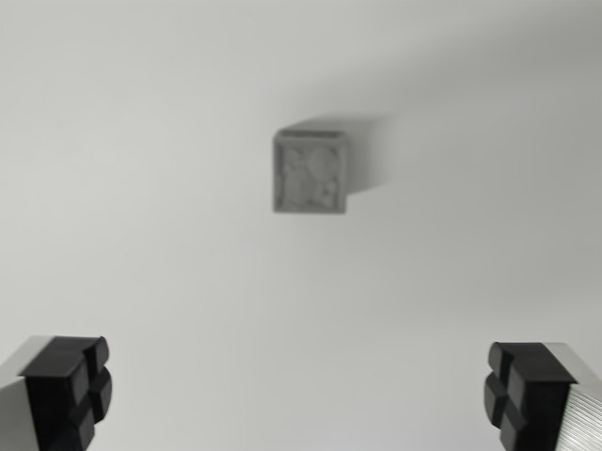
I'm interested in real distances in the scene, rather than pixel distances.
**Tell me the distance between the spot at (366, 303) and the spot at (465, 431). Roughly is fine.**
16 cm.

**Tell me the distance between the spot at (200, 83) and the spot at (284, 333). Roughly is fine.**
22 cm.

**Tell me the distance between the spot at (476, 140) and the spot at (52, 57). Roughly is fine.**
33 cm.

